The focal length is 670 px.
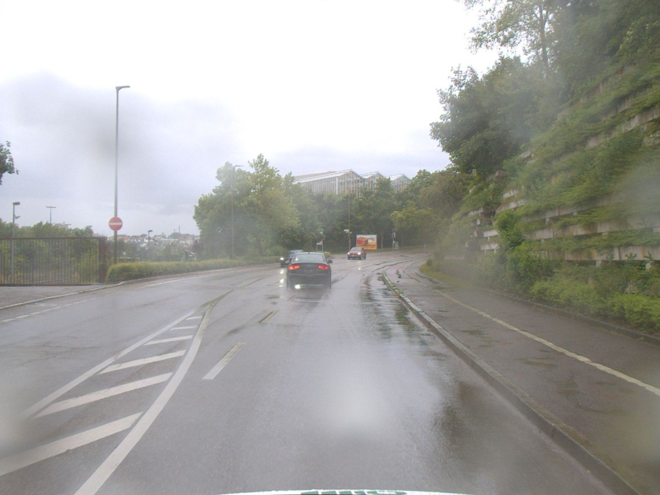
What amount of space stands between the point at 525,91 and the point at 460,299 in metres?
15.0

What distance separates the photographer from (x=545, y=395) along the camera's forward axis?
21.0 ft

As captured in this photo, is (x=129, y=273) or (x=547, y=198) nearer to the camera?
(x=547, y=198)

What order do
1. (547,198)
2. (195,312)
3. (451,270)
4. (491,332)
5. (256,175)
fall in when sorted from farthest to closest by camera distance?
(256,175), (451,270), (547,198), (195,312), (491,332)

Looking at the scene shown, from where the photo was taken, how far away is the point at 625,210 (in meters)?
13.3

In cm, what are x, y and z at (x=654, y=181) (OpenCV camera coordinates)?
(615, -119, 1271)

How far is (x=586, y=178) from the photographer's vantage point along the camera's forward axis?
15361 millimetres

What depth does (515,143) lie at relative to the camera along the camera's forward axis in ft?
107

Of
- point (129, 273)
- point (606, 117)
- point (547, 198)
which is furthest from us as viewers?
point (129, 273)

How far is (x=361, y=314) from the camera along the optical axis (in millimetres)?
15152

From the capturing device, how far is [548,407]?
6.01 meters

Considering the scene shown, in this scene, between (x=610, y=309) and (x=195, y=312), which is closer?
(x=610, y=309)

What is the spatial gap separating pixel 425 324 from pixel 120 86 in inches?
846

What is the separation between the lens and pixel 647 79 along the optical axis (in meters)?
14.6

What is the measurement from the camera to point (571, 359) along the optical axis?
8272 millimetres

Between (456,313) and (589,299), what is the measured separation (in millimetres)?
2660

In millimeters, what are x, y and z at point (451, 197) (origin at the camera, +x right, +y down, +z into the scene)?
(9771, -3835, 53729)

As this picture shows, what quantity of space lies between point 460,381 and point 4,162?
16.7m

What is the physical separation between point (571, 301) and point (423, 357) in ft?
20.2

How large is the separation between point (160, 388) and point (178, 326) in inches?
218

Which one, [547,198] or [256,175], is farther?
[256,175]

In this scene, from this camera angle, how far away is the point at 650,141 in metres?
13.6

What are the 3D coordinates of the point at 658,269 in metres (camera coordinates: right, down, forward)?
(5.86, 0.38, 11.99)
